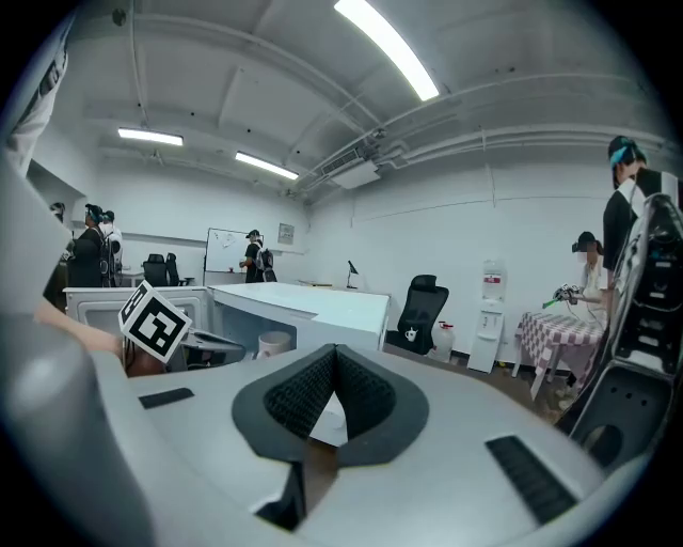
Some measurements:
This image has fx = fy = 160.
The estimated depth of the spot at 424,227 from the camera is 234 cm.
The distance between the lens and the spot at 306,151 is 289 cm.
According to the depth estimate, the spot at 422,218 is 237 cm from the camera.
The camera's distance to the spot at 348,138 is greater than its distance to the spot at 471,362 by 100 cm.
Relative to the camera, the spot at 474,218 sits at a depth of 179 cm.
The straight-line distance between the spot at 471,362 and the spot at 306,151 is 448 cm.
